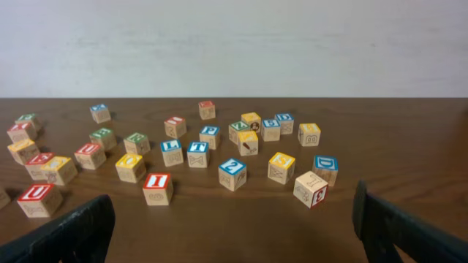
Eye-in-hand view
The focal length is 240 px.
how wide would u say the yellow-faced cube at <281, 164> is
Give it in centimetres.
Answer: It measures about 3.8 centimeters.
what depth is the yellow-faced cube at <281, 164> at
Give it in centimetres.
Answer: Approximately 34.1 centimeters.
